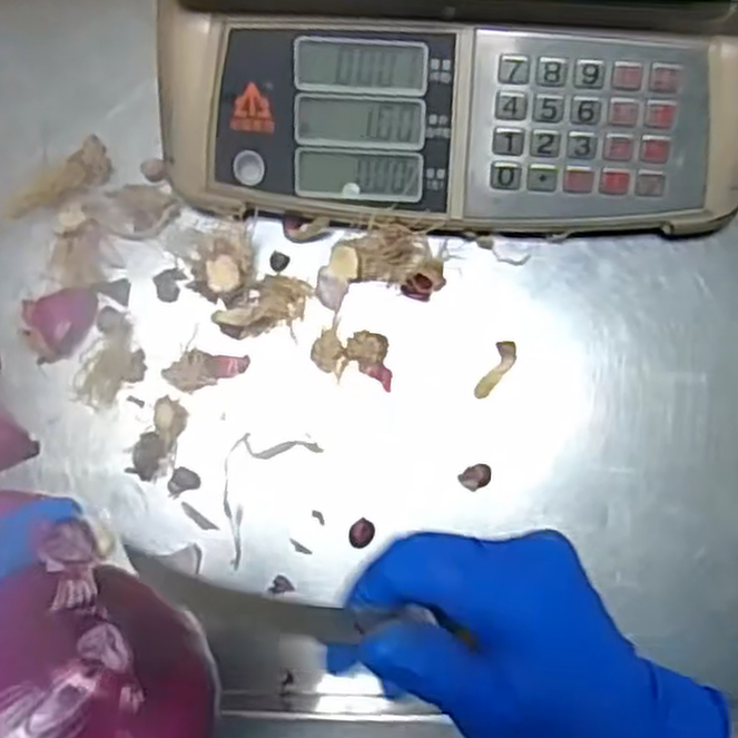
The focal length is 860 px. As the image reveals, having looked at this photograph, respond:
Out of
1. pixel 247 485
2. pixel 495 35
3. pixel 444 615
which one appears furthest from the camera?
pixel 247 485

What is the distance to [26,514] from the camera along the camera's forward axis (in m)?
0.286

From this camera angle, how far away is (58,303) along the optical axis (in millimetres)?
520

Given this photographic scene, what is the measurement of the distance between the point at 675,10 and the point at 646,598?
13.02 inches

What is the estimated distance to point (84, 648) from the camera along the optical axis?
0.855 feet

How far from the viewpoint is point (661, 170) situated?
19.10 inches

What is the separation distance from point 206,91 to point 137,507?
0.239 m

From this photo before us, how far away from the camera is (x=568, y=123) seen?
1.570ft

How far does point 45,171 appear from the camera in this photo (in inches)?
21.58

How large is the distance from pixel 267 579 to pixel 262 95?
0.275 m

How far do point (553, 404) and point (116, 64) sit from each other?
34.6 cm

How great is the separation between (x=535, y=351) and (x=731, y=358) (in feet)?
0.386

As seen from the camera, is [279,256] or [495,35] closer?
[495,35]

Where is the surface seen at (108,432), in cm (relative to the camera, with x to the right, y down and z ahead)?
(-15.0, 3.6, 51.9)

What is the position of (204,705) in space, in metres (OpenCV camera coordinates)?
(-0.054, 0.111, 0.296)

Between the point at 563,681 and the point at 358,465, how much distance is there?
22.9 centimetres

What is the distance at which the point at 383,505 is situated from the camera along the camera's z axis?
0.505 meters

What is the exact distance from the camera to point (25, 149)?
55.2 centimetres

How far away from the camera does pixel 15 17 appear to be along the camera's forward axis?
56.2 cm

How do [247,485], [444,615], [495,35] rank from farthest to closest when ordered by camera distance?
[247,485] → [495,35] → [444,615]

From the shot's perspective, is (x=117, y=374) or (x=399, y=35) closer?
(x=399, y=35)

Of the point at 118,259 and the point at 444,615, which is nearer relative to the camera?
the point at 444,615

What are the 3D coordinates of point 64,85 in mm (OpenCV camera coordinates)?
(-190, -179, 554)
